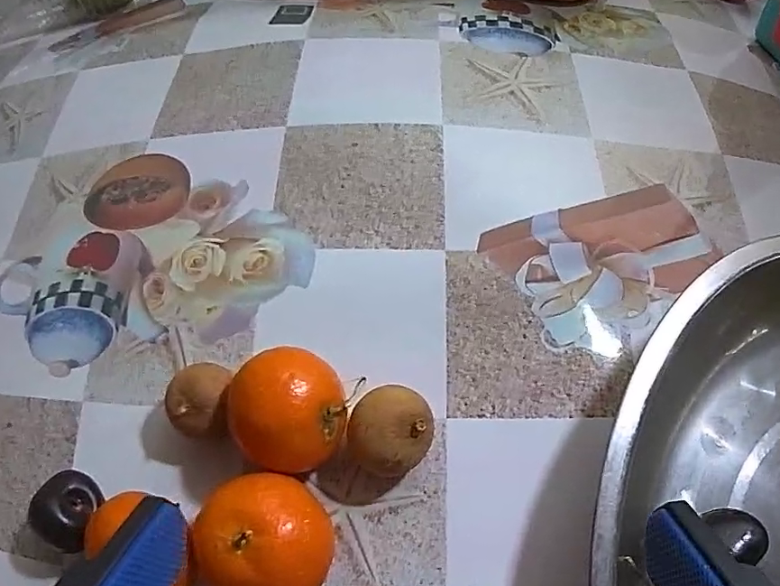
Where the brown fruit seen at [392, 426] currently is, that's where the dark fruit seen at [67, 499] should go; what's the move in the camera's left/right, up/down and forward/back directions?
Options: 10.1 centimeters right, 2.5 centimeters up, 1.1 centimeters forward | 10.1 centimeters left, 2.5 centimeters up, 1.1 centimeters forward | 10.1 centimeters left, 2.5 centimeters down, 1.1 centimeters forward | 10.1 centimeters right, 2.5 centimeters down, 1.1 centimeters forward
10.1 centimeters right, 2.5 centimeters up, 1.1 centimeters forward
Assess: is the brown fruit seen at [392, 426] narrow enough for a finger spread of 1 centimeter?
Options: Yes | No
No
